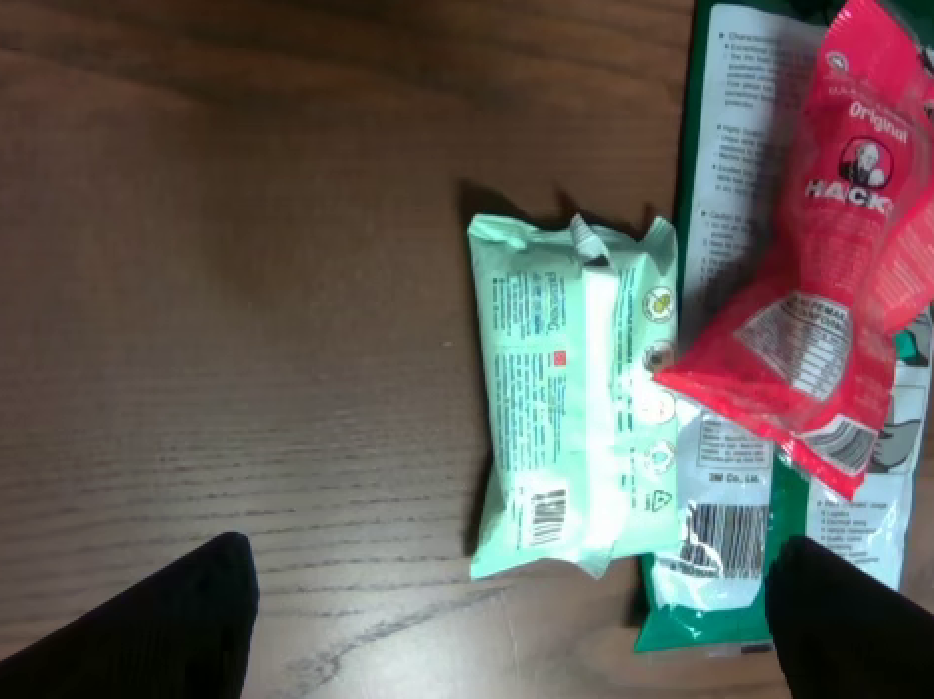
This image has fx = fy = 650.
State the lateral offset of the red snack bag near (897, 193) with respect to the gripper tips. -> Right 129 millimetres
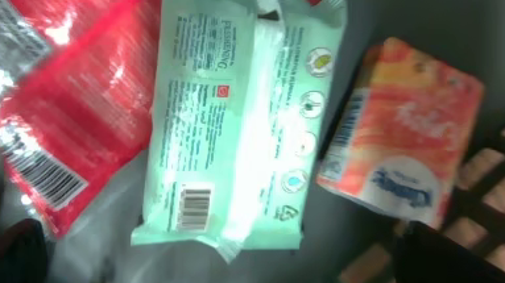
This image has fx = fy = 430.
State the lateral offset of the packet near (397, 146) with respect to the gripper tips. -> Right 80 millimetres
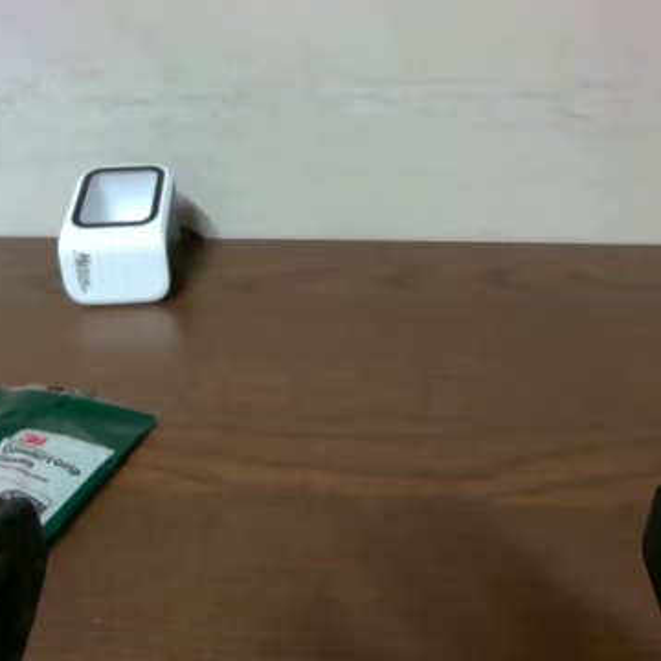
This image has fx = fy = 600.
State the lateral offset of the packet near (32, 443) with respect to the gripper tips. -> Left 170 millimetres
